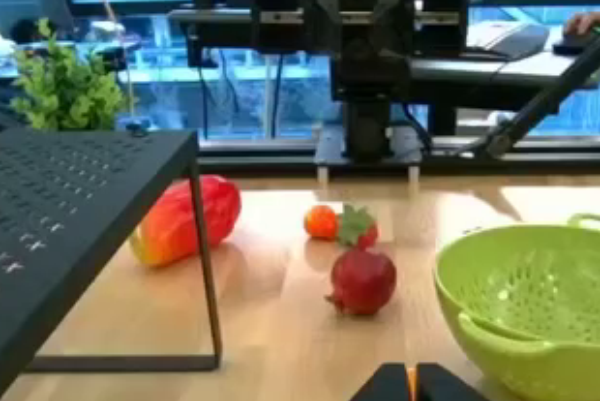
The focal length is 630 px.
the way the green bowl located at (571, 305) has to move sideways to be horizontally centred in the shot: left.
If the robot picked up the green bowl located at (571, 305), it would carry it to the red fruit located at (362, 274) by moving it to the left in the frame.
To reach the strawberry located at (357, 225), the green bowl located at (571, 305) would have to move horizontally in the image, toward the left.
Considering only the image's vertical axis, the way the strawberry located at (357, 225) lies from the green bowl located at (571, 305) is up.
